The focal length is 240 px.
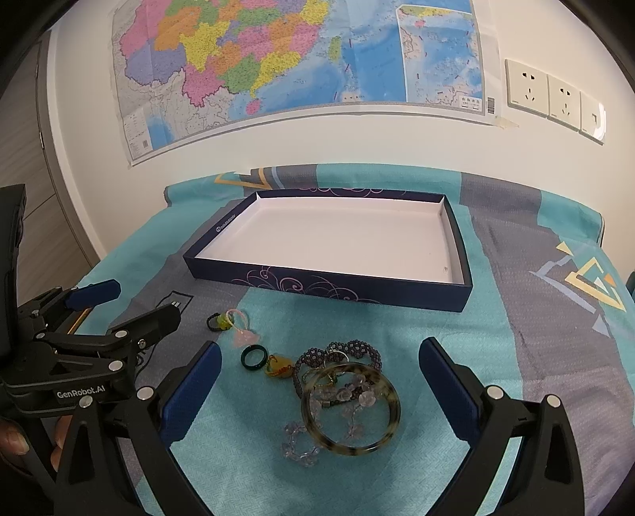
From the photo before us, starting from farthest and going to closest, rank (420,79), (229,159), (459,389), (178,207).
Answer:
1. (178,207)
2. (229,159)
3. (420,79)
4. (459,389)

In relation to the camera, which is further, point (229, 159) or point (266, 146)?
point (229, 159)

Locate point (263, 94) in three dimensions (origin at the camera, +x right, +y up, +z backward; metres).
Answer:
(-0.103, 0.334, -0.352)

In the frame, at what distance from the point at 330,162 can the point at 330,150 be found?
0.93 inches

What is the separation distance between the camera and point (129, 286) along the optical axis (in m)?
0.276

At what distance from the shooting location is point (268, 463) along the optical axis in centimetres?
11.5

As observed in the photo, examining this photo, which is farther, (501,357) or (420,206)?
(420,206)

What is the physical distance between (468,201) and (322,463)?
1.373ft

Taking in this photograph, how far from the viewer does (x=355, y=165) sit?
39.4cm

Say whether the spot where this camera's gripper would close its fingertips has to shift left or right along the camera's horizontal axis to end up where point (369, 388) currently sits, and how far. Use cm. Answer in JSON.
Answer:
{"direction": "right", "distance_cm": 3.1}

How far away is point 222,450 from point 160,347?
124 mm

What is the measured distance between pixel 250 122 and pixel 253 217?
0.212 m

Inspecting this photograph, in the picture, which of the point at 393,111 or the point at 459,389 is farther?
the point at 393,111

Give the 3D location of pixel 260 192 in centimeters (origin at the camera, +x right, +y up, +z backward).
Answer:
(-9.8, 13.7, -38.3)

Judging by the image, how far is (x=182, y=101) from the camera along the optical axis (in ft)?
1.269

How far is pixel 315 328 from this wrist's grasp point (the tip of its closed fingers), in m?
0.068

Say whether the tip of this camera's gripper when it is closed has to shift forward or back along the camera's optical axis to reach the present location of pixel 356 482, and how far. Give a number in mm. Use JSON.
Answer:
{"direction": "back", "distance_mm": 28}

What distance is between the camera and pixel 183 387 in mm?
69

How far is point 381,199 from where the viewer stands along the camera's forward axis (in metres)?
0.329

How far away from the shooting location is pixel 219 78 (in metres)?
0.341

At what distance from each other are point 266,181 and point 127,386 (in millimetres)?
448

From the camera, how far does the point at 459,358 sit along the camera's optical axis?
15.2cm

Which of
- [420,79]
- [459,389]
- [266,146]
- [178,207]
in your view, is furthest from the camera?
[178,207]

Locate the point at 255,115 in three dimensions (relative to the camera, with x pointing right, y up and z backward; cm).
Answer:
(-12.2, 30.6, -38.6)

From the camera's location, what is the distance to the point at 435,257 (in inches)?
9.57

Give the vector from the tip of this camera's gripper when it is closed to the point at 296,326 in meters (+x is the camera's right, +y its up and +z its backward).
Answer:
(-0.020, -0.008, -0.071)

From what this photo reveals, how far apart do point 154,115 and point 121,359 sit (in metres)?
0.663
